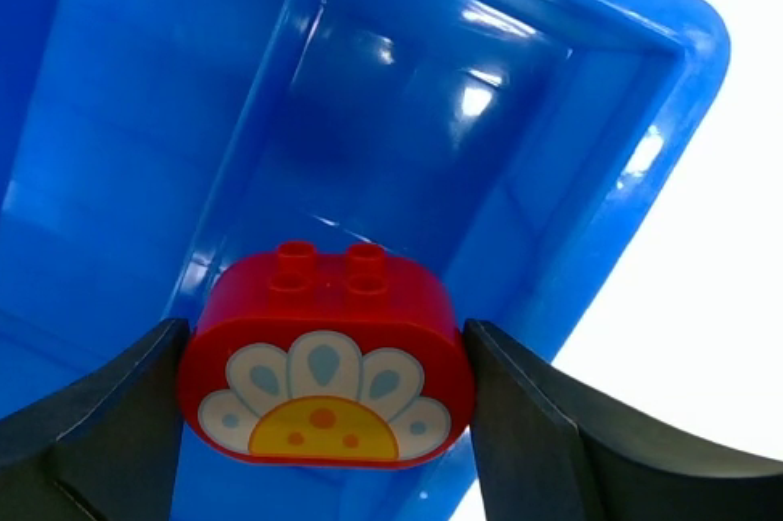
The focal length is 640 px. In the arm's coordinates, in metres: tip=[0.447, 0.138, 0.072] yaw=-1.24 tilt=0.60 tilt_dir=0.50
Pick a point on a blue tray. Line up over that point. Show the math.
Blue tray: at (332, 47)
Going straight down, the gripper lands at: (326, 331)
Gap right in the picture ≈ -0.007 m
Gap up in the picture ≈ 0.066 m
Picture right, in the arm's axes = (cos(yaw), sin(yaw)) = (cos(-1.24), sin(-1.24)) = (0.325, -0.946)
Picture up, in the arm's axes = (-sin(yaw), cos(yaw)) = (0.946, 0.325)
Move = gap right × picture right + gap up × picture up = -0.007 × (0.325, -0.946) + 0.066 × (0.946, 0.325) = (0.060, 0.028) m
Goal = tip + move = (0.447, 0.138) + (0.060, 0.028) = (0.507, 0.166) m
Length of the move = √(0.060² + 0.028²) = 0.066 m
Lined up before moving (within 0.02 m)? 0.066 ≥ 0.02, so no
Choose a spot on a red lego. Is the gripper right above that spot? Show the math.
Red lego: at (323, 359)
Going straight down, the gripper lands at: (326, 331)
Gap right in the picture ≈ 0.003 m
Gap up in the picture ≈ 0.004 m
Picture right, in the arm's axes = (cos(yaw), sin(yaw)) = (cos(-1.24), sin(-1.24)) = (0.325, -0.946)
Picture up, in the arm's axes = (-sin(yaw), cos(yaw)) = (0.946, 0.325)
Move = gap right × picture right + gap up × picture up = 0.003 × (0.325, -0.946) + 0.004 × (0.946, 0.325) = (0.005, -0.002) m
Goal = tip + move = (0.447, 0.138) + (0.005, -0.002) = (0.452, 0.136) m
Length of the move = √(0.005² + (-0.002)²) = 0.005 m
Lined up (within 0.02 m)? 0.005 < 0.02, so yes
